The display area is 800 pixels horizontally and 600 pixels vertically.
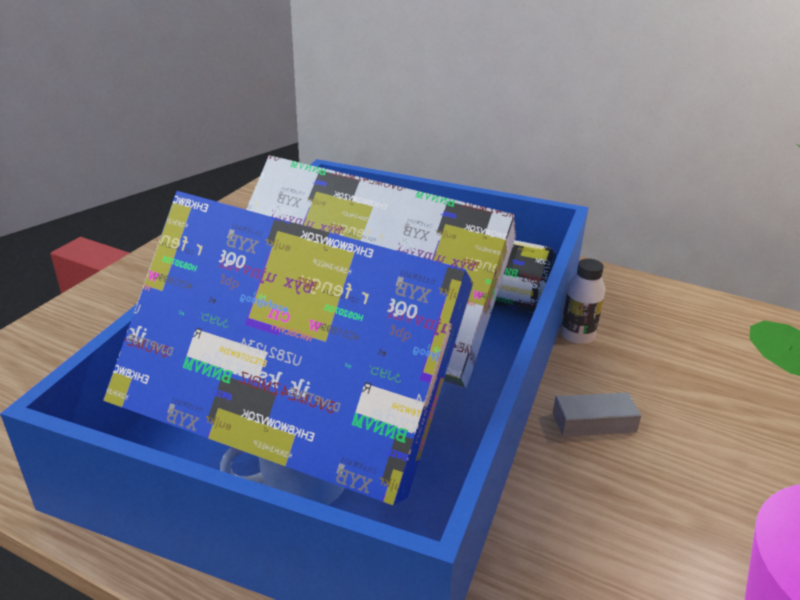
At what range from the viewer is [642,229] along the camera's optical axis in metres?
1.191

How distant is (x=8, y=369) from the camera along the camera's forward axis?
85.7 cm

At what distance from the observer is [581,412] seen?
0.779m

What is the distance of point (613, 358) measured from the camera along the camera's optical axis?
90.1 centimetres

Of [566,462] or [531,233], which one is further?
[531,233]

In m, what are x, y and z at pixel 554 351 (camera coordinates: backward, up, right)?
(-0.910, -0.064, 0.191)

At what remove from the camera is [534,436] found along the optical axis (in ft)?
2.574

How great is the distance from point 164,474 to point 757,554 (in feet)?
1.449

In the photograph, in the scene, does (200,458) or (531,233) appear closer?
(200,458)

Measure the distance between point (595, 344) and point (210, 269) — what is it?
20.05 inches

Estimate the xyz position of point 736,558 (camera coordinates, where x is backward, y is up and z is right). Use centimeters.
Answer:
(-66.0, -23.1, 30.1)

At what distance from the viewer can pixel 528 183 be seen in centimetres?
124.5

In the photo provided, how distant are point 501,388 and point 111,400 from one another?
1.385 feet

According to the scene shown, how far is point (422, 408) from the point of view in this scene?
0.572 meters

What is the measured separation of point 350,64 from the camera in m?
1.292

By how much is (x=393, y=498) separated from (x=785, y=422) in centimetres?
49.5

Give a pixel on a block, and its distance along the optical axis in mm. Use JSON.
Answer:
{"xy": [596, 414], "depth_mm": 777}

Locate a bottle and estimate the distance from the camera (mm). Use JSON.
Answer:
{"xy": [583, 302], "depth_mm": 892}
